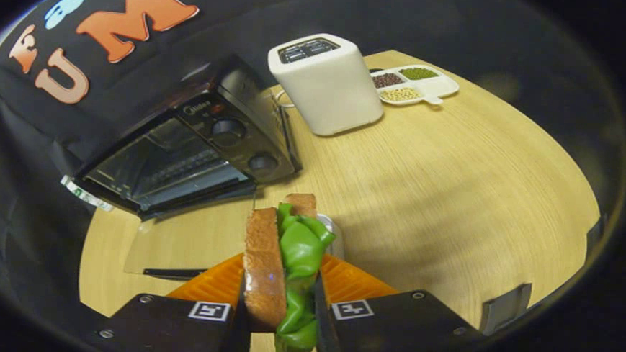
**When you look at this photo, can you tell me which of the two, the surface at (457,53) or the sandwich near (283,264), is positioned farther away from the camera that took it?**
The surface at (457,53).

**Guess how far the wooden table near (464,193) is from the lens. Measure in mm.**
216 millimeters.

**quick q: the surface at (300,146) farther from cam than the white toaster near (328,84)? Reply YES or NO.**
YES.

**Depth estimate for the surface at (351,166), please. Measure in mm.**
300 millimeters.

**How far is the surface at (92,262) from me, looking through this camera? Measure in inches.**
16.6 inches.

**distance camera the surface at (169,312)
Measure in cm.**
5.6 centimeters.

